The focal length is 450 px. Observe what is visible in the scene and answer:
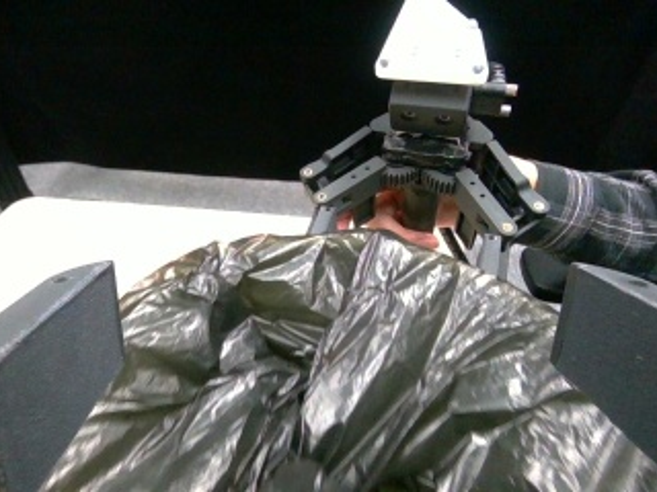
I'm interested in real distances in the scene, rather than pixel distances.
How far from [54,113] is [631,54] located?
168.7 centimetres

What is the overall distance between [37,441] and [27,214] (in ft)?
2.039

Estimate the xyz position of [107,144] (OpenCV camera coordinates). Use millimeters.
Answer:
(-761, -350, 1480)

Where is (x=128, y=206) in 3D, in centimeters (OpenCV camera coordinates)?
(-27.2, -5.4, 58.6)

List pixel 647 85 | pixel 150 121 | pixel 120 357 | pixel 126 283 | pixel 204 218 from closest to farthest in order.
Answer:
1. pixel 120 357
2. pixel 126 283
3. pixel 204 218
4. pixel 647 85
5. pixel 150 121

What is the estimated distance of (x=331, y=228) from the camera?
25.8cm

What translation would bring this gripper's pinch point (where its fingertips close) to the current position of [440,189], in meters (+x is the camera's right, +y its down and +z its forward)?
(0.061, -0.040, 0.145)

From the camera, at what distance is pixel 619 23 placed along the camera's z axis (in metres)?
1.114

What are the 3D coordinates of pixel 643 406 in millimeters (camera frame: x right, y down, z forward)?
(52, 27, 76)

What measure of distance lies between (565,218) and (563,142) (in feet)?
3.528

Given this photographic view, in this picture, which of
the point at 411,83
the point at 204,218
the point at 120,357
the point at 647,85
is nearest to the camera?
the point at 120,357

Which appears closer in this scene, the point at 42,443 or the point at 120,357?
the point at 42,443

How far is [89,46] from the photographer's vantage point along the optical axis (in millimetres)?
1266

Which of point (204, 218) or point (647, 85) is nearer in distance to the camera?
point (204, 218)

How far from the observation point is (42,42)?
1.269 meters

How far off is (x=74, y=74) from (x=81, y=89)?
0.045 metres

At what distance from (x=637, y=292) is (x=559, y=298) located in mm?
460

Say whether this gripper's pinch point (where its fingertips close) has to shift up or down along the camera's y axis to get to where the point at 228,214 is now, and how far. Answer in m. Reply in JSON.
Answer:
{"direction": "up", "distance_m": 0.049}

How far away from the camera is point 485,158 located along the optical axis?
26.2 cm

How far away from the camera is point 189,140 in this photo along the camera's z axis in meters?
1.433

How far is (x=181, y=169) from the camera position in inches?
59.40

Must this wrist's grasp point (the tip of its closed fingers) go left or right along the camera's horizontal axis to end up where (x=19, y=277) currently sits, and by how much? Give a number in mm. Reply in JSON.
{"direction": "left", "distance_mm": 349}

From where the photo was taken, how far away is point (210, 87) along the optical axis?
4.284ft

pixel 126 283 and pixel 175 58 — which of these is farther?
pixel 175 58

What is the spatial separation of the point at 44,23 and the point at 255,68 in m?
0.637

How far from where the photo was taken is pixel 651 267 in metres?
0.401

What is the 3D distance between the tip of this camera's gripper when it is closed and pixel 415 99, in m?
0.166
